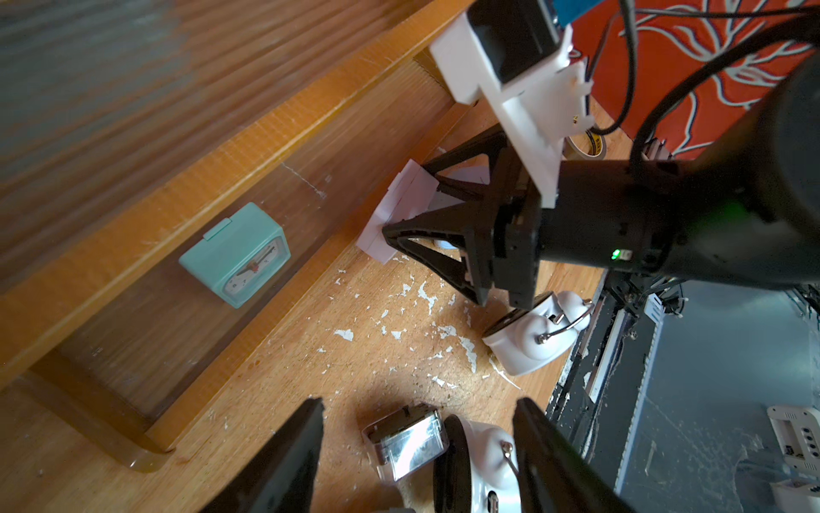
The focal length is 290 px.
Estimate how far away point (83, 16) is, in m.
0.275
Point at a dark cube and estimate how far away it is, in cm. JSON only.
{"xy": [406, 440], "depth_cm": 21.8}
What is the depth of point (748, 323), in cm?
53.0
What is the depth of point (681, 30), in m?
0.505
